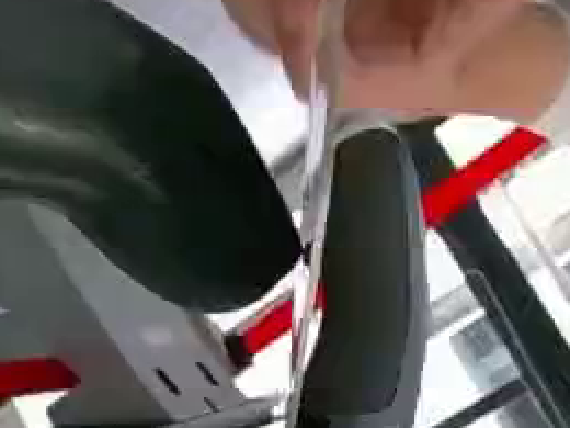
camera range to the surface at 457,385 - 374 centimeters
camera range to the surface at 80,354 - 127 centimeters
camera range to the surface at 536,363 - 339 centimeters
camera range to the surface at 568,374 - 335 centimeters
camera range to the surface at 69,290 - 128 centimeters
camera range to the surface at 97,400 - 126 centimeters
